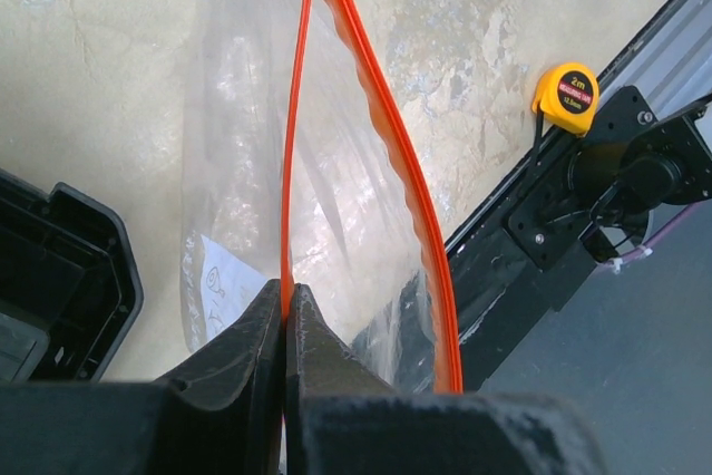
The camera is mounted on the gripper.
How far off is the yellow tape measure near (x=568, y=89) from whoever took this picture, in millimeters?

438mm

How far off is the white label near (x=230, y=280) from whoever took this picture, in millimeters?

379mm

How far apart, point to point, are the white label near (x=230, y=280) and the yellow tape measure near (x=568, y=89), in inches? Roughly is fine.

14in

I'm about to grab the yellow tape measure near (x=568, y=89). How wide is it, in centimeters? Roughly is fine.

6cm

